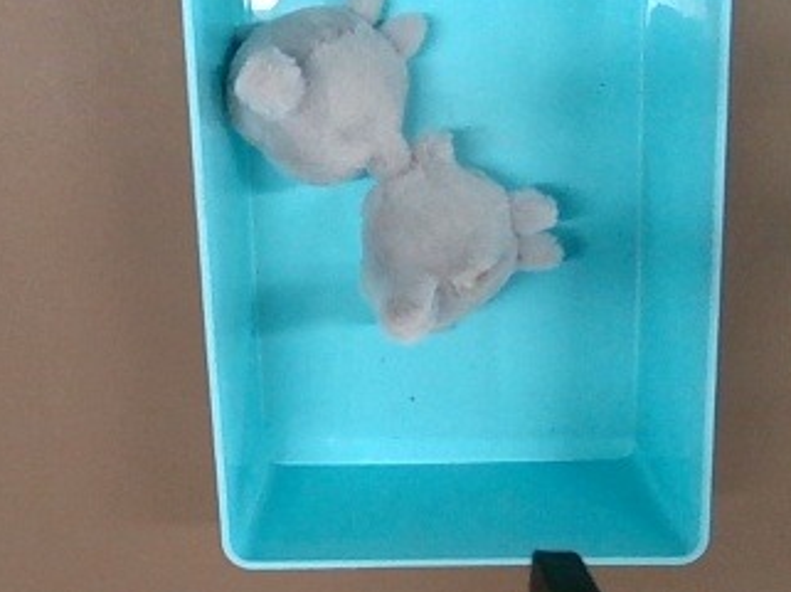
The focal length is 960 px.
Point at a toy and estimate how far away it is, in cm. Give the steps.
Position in the image: (319, 80)
Edges: (310, 181), (333, 7)
Span in the image = sqrt((333 - 310)^2 + (181 - 7)^2) = 176 px
Actual span ≈ 8.9 cm
Depth = focal length * actual span / span in the image = 960 * 8.9 / 176 = 48.5 cm
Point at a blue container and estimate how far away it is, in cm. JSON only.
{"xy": [550, 420], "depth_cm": 56.6}
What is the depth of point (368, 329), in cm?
56.3
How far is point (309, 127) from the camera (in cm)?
46.5
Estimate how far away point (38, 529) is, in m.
0.604
